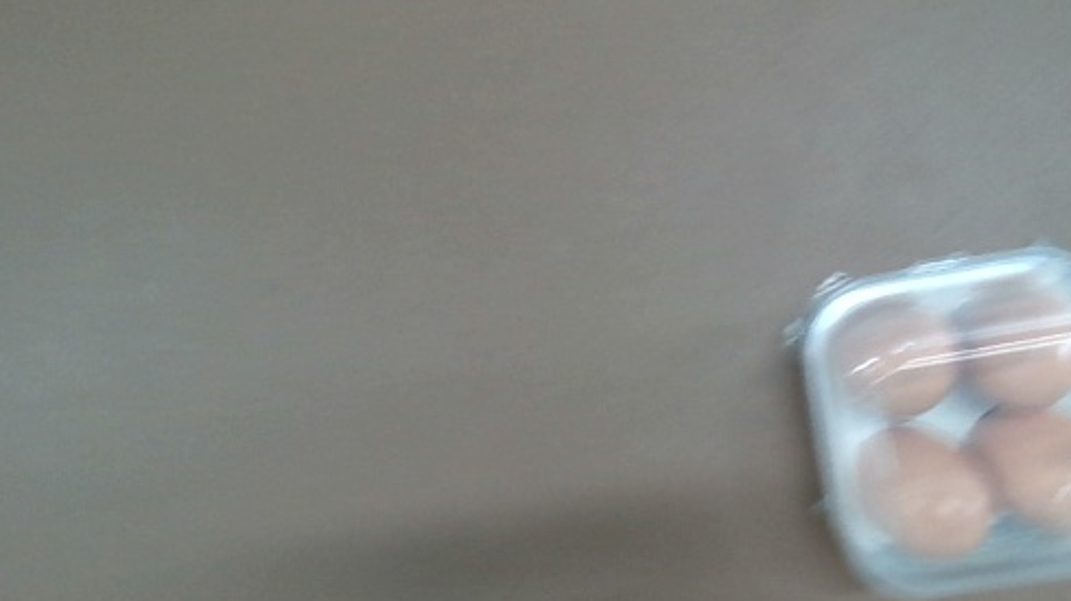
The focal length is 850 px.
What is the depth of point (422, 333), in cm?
34.8
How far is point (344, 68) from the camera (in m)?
0.354
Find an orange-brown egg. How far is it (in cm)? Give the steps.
Position in the image: (899, 348)
Endpoints: (843, 330), (952, 385)
Apparent size = √((952 - 843)² + (385 - 330)²) = 122 px
True size ≈ 4.0 cm
Distance from the camera = focal length × true size / apparent size = 850 × 4.0 / 122 = 27.9 cm
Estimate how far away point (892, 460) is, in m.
0.296
